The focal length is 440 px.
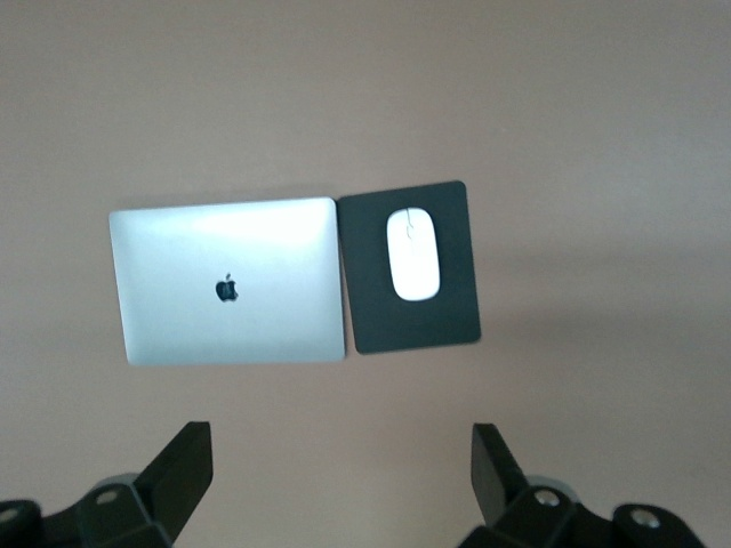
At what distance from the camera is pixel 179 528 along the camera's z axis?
0.419 feet

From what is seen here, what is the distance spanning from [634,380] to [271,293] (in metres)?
0.478

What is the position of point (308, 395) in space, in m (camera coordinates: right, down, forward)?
(-0.081, 0.157, 0.596)

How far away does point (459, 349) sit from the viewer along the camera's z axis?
1.878 feet

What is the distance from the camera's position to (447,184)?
54.8cm

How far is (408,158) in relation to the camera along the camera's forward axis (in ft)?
1.799

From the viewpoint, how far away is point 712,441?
562mm

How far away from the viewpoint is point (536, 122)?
20.94 inches

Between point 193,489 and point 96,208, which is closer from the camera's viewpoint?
point 193,489

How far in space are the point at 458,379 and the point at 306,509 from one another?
28.4 centimetres

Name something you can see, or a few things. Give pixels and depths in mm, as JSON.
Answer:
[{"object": "closed silver laptop", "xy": [229, 282], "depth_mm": 576}, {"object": "mouse", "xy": [415, 254], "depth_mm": 551}]

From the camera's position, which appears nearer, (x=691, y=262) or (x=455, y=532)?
(x=691, y=262)

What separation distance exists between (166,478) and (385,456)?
522 mm

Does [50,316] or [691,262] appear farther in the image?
[50,316]

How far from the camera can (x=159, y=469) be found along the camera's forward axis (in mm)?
118

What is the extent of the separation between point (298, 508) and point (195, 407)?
0.203 metres

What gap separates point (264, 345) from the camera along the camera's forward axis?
58.5cm

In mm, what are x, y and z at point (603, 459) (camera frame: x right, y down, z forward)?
(308, 237, 576)
